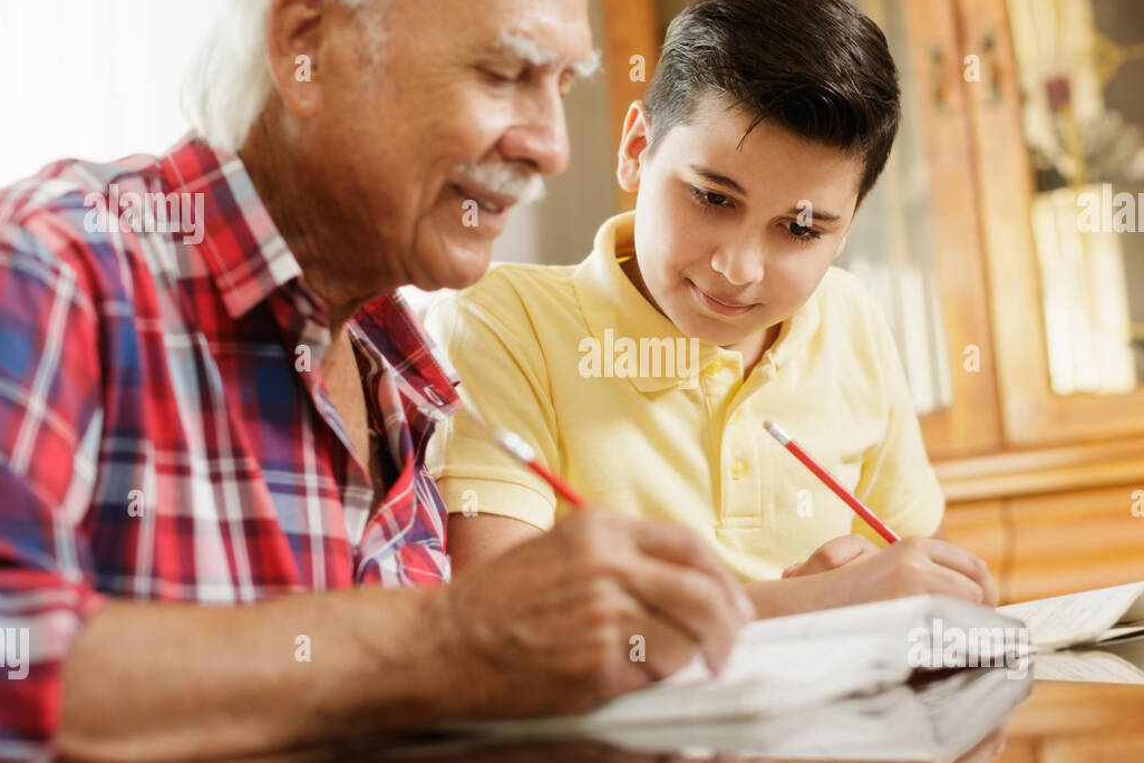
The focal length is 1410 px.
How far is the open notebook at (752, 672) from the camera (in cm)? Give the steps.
Endpoints: (471, 728), (1024, 640)
Real span ≈ 27.6 cm
Apparent span = √((1024 − 471)² + (728 − 640)²) = 560 px
Distance from the camera = focal length × real span ÷ apparent span = 1410 × 27.6 ÷ 560 = 69.5 cm
